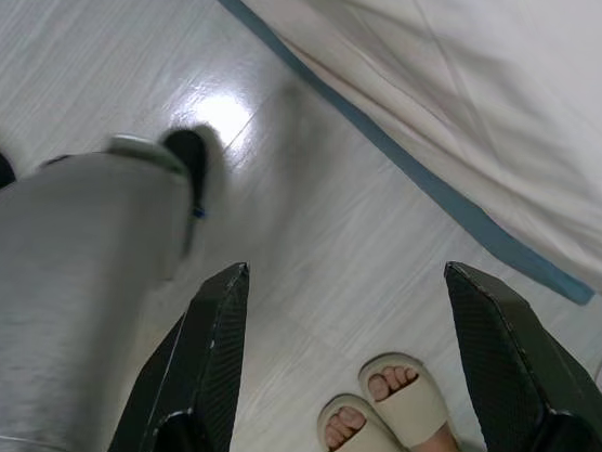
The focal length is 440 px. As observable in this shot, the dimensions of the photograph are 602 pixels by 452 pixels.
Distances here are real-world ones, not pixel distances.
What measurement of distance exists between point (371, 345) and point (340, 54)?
50.7cm

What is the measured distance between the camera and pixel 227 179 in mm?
623

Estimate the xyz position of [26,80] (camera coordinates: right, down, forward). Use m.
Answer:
(-0.351, -0.185, 0.559)

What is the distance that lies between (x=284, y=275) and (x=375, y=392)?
238 millimetres

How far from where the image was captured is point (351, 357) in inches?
27.43

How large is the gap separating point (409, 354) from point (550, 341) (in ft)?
2.205

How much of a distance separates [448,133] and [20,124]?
1.809ft

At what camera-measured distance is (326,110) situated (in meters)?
0.608

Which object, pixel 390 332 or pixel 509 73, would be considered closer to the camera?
pixel 509 73

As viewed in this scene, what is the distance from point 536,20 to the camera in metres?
0.192

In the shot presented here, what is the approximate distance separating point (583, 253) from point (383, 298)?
42.3 centimetres

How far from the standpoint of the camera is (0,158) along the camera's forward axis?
0.576 metres

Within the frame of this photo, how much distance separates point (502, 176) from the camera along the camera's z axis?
26.5cm

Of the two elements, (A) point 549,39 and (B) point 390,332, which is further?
(B) point 390,332

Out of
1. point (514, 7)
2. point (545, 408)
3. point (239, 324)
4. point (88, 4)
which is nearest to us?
point (545, 408)

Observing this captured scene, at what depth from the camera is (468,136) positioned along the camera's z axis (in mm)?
262

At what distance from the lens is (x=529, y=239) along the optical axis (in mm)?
301

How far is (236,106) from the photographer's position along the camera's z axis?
23.58 inches

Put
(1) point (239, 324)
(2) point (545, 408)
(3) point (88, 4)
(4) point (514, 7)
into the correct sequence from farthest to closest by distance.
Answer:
(3) point (88, 4)
(4) point (514, 7)
(1) point (239, 324)
(2) point (545, 408)

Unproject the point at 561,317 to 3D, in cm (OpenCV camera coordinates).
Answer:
(43.4, 15.2, 71.9)

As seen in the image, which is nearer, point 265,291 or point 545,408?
point 545,408

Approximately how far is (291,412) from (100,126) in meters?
0.515

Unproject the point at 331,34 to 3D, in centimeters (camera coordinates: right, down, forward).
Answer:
(2.1, -13.2, 29.8)
